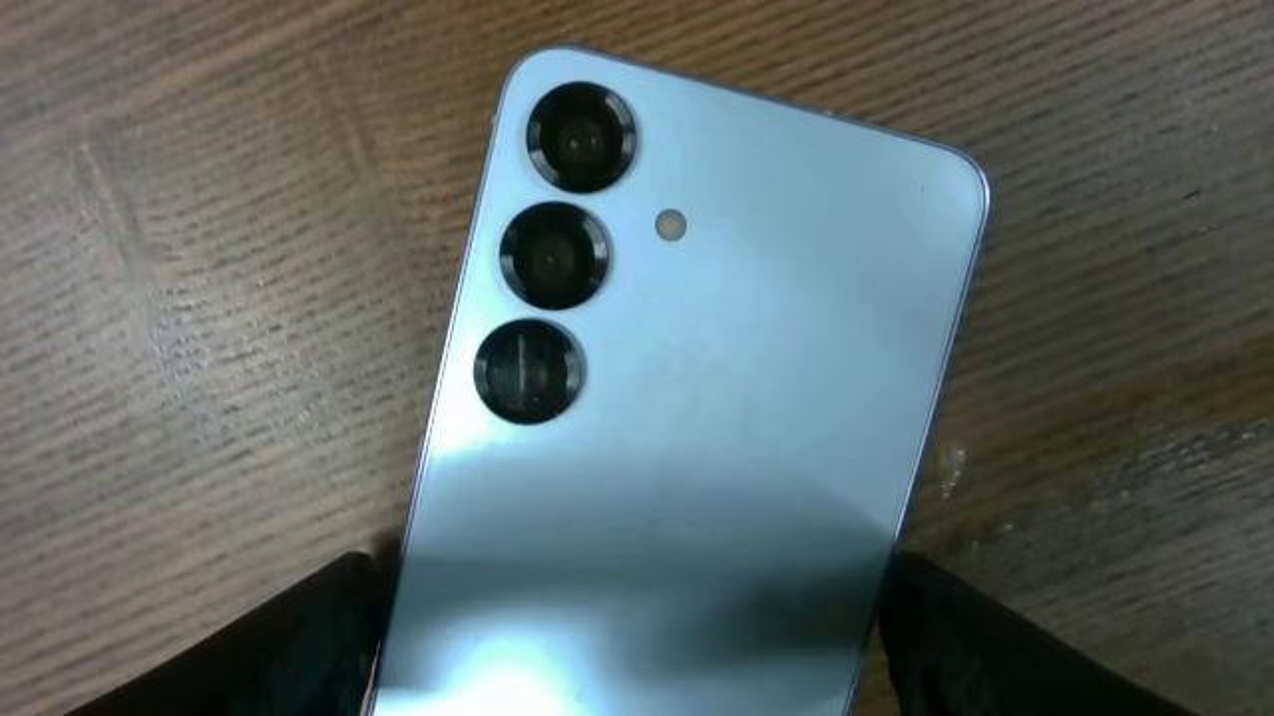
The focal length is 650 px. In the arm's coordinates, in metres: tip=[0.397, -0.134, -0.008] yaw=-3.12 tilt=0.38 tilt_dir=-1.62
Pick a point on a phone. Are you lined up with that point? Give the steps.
Phone: pixel (677, 398)
Where the gripper would land: (632, 587)
Error right in the image ≈ 0.006 m
Error up in the image ≈ 0.029 m
Image right, in the arm's axes = (cos(yaw), sin(yaw)) = (cos(-3.12), sin(-3.12)) = (-1.000, -0.022)
Image up, in the arm's axes = (-sin(yaw), cos(yaw)) = (0.022, -1.000)
Move = error right * image right + error up * image up = 0.006 * (-1.000, -0.022) + 0.029 * (0.022, -1.000) = (-0.005, -0.029) m
Target = tip + move = (0.397, -0.134) + (-0.005, -0.029) = (0.392, -0.163) m
Distance to move = sqrt((-0.005)^2 + (-0.029)^2) = 0.029 m
Lined up (within 0.02 m)? 0.029 >= 0.02, so no
